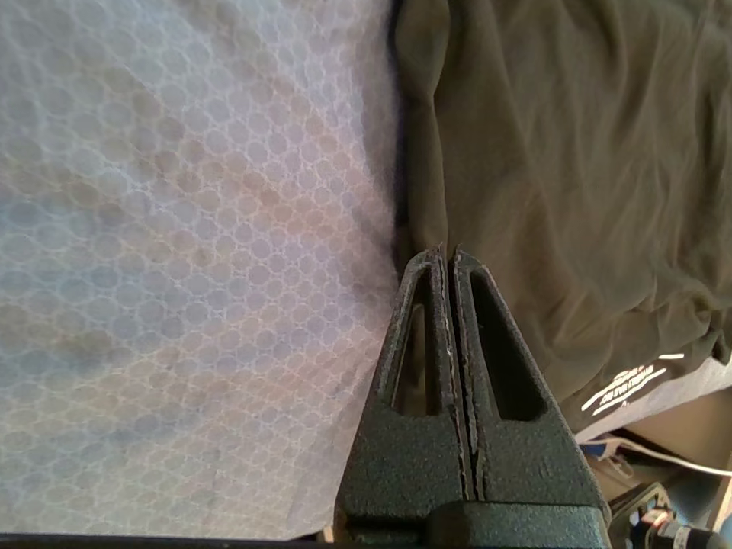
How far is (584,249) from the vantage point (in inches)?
11.32

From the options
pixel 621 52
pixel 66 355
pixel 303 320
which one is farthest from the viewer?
pixel 621 52

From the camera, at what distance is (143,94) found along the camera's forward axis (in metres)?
0.14

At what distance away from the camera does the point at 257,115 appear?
163 millimetres

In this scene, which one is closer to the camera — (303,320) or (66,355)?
(66,355)

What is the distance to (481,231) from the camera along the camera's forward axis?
0.729ft

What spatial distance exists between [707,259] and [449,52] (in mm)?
339

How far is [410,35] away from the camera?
185mm

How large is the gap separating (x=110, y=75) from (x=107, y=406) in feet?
0.32

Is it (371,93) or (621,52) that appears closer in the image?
(371,93)

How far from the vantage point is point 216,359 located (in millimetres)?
175

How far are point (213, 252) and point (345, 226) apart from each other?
52mm

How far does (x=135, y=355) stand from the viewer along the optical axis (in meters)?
0.16

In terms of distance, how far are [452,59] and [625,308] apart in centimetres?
21.4

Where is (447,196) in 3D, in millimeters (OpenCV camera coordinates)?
(35, -34, 214)

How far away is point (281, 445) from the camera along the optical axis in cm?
20.8

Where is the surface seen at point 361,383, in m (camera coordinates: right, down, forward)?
(-0.002, 0.050, 0.227)

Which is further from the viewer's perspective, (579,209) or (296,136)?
(579,209)

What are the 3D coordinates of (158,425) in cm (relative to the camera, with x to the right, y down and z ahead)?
(-7.0, 5.1, 17.2)

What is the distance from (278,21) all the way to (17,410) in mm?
141

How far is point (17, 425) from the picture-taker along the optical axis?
0.15 metres

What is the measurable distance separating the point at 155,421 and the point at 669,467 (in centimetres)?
140.8

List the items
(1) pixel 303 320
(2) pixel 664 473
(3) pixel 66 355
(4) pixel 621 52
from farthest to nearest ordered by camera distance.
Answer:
(2) pixel 664 473 → (4) pixel 621 52 → (1) pixel 303 320 → (3) pixel 66 355
